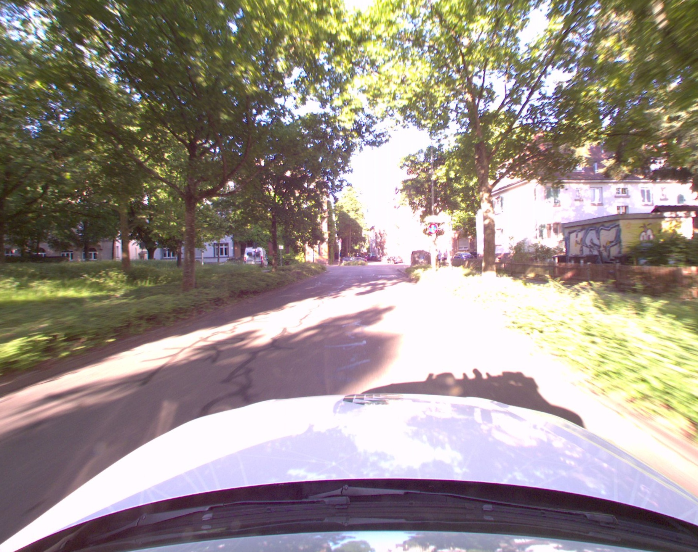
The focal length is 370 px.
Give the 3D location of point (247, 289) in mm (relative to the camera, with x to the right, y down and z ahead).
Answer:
(-3828, 457, 14320)

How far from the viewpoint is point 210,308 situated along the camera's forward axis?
11217 mm

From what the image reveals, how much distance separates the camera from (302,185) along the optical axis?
2217cm

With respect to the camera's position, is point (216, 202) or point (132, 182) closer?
point (132, 182)

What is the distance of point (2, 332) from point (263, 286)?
1041 cm

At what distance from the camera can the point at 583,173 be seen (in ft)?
91.9

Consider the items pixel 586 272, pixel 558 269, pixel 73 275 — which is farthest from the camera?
pixel 73 275

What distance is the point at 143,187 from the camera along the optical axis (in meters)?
13.0

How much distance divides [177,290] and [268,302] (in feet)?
9.93

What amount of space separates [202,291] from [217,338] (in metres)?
4.16

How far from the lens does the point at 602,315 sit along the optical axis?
17.2 ft

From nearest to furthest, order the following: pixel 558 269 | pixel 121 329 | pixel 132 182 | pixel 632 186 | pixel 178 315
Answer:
pixel 121 329 < pixel 178 315 < pixel 132 182 < pixel 558 269 < pixel 632 186

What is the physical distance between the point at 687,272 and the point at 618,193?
78.4ft

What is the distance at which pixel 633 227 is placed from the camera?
1508 centimetres

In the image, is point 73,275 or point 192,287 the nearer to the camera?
point 192,287

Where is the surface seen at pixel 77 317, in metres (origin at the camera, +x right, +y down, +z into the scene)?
(-4.70, 0.68, 6.75)

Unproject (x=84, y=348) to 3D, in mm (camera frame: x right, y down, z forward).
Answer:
(-4338, 1163, 6418)

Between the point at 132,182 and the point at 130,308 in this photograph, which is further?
the point at 132,182

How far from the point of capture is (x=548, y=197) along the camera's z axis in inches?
1080

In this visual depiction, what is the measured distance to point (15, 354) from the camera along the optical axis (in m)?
5.37

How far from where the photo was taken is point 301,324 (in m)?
8.62

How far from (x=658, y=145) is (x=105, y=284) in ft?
64.0

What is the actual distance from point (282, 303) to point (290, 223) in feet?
37.5
